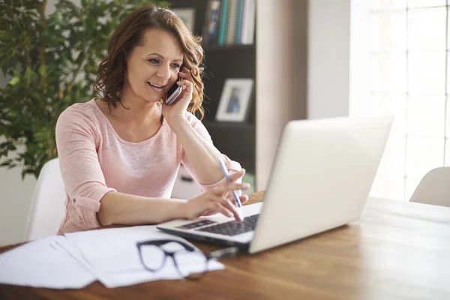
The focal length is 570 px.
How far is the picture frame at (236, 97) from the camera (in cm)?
323.6
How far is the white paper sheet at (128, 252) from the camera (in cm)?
103.9
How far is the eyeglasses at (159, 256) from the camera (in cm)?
105.9
